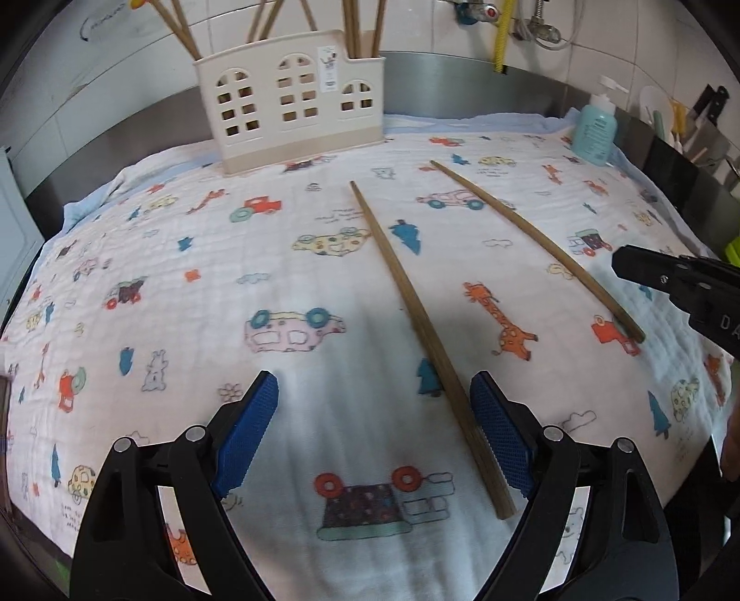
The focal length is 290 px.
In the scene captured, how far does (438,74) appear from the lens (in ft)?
1.091

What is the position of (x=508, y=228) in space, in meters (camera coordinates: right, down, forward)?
(0.100, -0.053, 0.191)

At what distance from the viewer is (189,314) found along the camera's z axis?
0.148m

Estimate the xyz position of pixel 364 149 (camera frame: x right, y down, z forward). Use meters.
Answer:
(-0.010, -0.165, 0.284)

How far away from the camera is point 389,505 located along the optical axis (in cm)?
8.7

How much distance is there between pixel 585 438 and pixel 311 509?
0.410ft

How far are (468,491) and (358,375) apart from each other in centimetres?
7.0

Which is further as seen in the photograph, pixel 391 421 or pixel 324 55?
pixel 324 55

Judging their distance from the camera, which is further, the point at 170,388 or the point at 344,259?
the point at 344,259

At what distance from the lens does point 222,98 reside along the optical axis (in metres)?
0.198

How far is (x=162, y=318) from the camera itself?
0.479ft

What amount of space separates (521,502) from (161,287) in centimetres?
24.3

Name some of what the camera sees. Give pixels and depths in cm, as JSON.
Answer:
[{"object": "rack", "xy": [293, 112], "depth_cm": 23.6}]

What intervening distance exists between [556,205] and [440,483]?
249 millimetres

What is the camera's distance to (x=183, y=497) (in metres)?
0.044

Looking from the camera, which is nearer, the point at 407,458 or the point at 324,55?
the point at 407,458

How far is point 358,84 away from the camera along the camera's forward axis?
235 millimetres

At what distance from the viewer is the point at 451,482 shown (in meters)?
0.092
